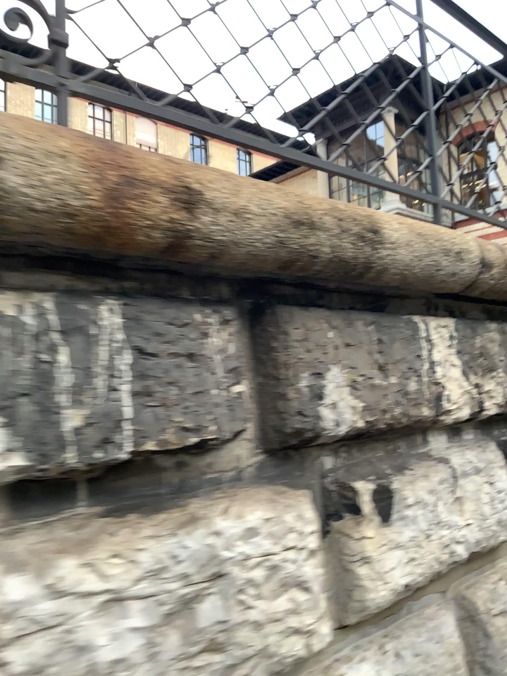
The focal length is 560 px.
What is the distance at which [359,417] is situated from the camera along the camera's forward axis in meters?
1.44

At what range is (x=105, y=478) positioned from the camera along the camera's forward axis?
1.06 meters

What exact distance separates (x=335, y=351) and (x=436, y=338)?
50 centimetres

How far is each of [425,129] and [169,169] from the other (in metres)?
1.35

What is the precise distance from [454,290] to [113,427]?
1.18 m

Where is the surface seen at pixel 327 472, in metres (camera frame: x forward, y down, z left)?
(1.41, 0.35, -0.19)

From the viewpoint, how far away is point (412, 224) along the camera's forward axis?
152 cm

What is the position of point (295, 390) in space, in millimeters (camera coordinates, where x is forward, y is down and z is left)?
(1302, 139, -100)

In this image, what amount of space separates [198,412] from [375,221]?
0.66 metres

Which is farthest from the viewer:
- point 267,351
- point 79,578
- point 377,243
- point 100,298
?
point 377,243

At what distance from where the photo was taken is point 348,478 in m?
1.42

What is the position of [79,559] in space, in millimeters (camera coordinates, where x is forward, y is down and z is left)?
(903, 368, 278)

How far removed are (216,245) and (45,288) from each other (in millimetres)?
324

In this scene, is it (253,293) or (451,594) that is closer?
(253,293)

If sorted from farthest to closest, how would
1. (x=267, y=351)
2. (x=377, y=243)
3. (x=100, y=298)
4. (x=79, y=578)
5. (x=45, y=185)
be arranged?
(x=377, y=243) > (x=267, y=351) > (x=100, y=298) > (x=79, y=578) > (x=45, y=185)

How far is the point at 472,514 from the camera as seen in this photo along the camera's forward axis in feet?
5.67

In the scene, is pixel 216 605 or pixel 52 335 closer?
pixel 52 335

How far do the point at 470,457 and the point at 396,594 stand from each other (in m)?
0.57

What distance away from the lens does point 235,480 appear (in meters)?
1.23

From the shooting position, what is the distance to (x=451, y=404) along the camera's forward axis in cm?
175

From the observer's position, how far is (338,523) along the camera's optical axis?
139 centimetres

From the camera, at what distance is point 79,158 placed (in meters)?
0.87
